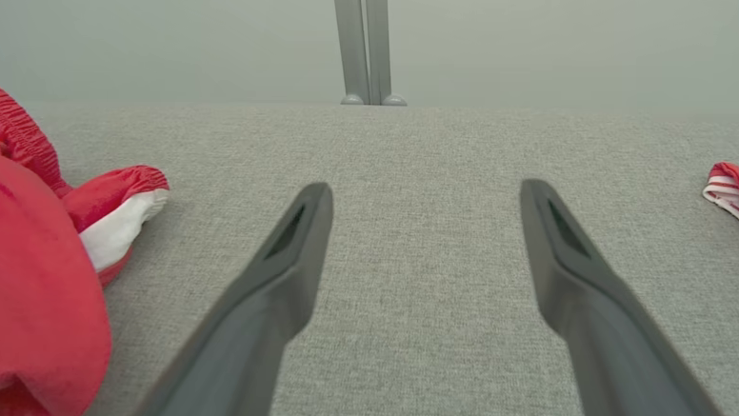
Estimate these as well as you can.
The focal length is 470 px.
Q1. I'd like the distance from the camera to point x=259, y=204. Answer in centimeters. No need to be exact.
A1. 31 centimeters

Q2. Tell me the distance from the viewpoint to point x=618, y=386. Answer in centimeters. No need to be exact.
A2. 6 centimeters

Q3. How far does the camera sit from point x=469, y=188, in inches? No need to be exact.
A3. 12 inches

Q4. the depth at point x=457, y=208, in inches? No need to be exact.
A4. 11 inches

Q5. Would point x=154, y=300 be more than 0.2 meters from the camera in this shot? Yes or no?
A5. Yes

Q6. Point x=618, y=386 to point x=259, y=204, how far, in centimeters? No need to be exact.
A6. 27 centimeters

